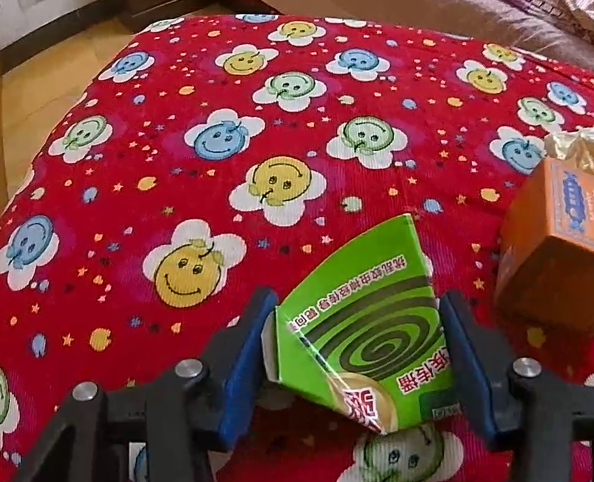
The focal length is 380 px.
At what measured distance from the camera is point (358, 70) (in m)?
0.216

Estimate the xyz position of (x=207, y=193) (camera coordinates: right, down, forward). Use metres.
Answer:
(-0.040, -0.020, 0.160)

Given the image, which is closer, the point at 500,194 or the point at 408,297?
the point at 408,297

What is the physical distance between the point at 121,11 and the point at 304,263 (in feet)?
5.981

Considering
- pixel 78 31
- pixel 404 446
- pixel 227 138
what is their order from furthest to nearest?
pixel 78 31
pixel 227 138
pixel 404 446

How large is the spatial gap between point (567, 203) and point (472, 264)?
0.160ft

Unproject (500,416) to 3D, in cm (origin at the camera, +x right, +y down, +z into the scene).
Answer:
(4.0, 3.8, 6.4)

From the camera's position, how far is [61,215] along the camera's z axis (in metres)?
0.153

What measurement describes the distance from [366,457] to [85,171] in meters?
0.176

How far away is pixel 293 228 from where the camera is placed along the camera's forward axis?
0.151 metres

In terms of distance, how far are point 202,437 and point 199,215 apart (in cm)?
10.0

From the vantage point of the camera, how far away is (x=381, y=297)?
0.111 metres

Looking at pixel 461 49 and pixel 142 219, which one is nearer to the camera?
pixel 142 219

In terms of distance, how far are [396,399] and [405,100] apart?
0.539 ft

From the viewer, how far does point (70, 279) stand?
0.445 feet

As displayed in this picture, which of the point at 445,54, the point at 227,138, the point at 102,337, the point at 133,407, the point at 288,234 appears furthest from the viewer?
the point at 445,54

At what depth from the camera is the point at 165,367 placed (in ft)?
0.389

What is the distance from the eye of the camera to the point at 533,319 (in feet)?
0.392

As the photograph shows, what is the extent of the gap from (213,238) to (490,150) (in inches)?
5.76

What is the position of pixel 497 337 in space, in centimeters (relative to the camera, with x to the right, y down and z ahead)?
(5.1, 2.7, 8.6)

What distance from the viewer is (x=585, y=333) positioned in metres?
0.112

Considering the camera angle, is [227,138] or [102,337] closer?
[102,337]

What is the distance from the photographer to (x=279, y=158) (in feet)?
0.565
